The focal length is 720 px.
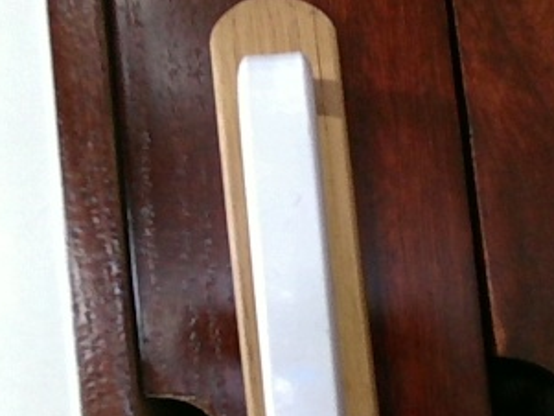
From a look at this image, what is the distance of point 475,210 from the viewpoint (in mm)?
164

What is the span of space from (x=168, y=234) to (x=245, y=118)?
0.040 m

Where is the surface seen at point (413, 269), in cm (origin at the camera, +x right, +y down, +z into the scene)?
(3.1, 1.4, 16.2)

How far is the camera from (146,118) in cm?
17.5

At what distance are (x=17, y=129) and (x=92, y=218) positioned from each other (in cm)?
2.7

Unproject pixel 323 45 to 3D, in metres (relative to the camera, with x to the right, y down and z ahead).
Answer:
(0.011, -0.037, 0.170)

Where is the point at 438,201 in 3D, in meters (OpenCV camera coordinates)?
(0.038, -0.002, 0.165)

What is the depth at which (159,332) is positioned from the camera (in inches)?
6.54

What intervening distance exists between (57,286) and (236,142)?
0.172ft

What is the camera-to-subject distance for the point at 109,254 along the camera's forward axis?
6.69 inches

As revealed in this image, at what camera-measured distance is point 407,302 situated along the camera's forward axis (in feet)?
0.529

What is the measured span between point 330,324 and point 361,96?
6.1 cm

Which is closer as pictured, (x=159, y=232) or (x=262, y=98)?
(x=262, y=98)

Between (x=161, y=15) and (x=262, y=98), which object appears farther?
(x=161, y=15)

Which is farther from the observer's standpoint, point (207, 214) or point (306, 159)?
point (207, 214)

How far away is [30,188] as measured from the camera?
0.174m

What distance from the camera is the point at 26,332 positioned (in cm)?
16.9

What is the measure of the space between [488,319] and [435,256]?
19 mm

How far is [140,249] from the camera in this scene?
0.556 feet

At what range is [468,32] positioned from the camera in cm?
17.0

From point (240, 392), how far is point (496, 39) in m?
0.102
